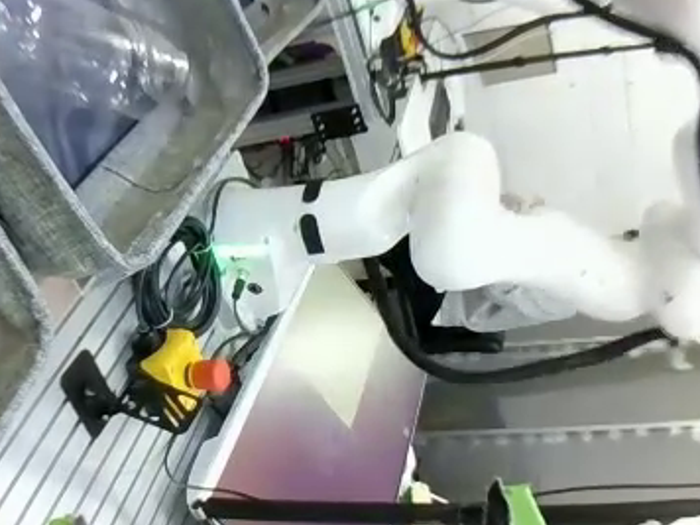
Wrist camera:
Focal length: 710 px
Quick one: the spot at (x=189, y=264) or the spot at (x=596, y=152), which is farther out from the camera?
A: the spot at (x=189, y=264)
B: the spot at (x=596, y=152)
B
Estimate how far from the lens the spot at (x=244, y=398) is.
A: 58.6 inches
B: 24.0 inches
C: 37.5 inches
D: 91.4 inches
C
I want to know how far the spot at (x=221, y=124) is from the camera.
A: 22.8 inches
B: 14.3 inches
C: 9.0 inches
A
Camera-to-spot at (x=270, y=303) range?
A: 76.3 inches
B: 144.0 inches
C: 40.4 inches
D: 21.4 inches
C
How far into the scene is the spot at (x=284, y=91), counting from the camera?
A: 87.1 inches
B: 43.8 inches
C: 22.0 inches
A
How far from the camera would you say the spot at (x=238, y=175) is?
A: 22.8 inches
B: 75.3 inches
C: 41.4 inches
C
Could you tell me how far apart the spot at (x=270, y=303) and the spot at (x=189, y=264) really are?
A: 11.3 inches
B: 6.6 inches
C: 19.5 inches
B
